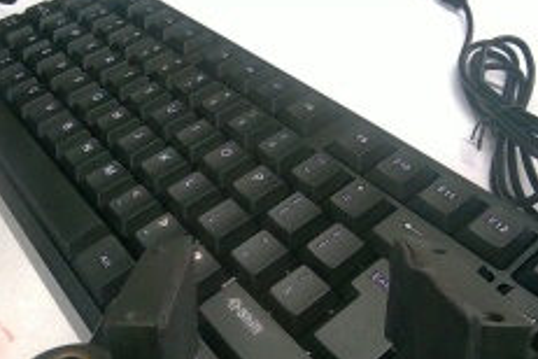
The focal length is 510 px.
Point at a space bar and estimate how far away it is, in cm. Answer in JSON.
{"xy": [73, 222], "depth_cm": 17.6}
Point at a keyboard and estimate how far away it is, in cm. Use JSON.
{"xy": [147, 138], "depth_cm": 19.9}
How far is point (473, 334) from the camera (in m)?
0.070
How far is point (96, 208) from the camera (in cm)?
18.5
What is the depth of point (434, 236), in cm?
15.6
